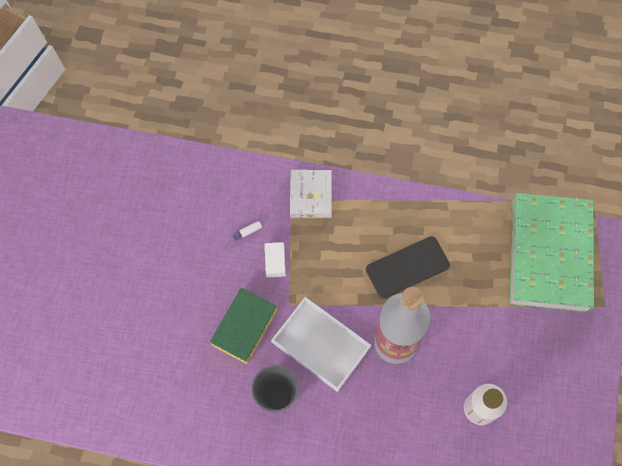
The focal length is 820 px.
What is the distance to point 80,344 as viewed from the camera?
145.2cm

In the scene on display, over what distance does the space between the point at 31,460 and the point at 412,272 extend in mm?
1374

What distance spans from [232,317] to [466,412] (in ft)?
1.409

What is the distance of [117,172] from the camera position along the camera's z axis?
156.2 cm

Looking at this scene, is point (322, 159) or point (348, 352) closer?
point (348, 352)

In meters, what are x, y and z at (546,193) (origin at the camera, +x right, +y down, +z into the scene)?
(0.724, -0.123, 2.529)

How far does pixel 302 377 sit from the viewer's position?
142.5 cm

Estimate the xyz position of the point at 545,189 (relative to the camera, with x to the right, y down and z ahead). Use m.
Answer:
(0.720, -0.133, 2.533)

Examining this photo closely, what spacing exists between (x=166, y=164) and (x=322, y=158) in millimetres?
1066

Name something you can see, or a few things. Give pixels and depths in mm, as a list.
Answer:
- tray (321, 344): 1441 mm
- cup (274, 388): 1416 mm
- box (311, 193): 1511 mm
- bottle (402, 325): 1230 mm

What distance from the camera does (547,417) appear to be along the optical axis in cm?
139.5

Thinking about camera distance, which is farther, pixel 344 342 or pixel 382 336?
pixel 344 342

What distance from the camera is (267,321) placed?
1428 millimetres

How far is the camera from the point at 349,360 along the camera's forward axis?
4.693ft

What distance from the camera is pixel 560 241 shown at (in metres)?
1.466

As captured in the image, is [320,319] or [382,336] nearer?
[382,336]

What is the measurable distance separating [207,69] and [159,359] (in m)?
1.468

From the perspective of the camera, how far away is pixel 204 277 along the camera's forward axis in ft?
4.886
